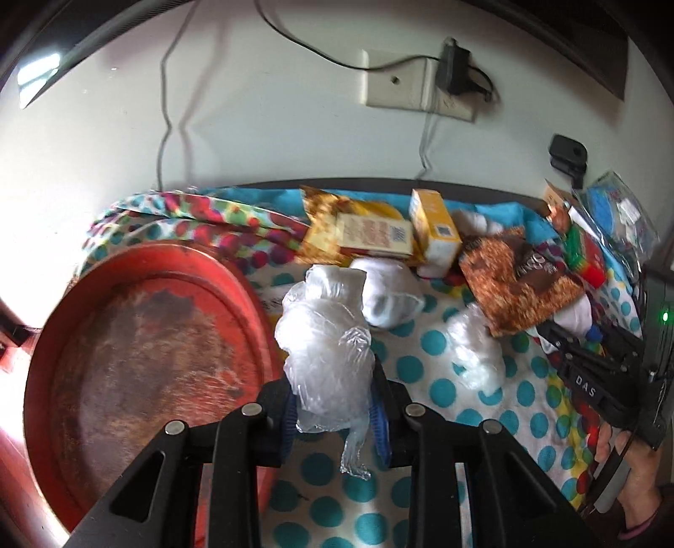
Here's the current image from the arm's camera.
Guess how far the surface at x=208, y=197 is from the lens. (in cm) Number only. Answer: 28.9
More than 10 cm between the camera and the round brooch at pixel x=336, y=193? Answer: Not found.
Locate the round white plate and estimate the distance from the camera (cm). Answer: No round white plate in view.
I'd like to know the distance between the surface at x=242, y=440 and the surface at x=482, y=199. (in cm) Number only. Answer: 44.5
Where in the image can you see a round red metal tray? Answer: x=138, y=350
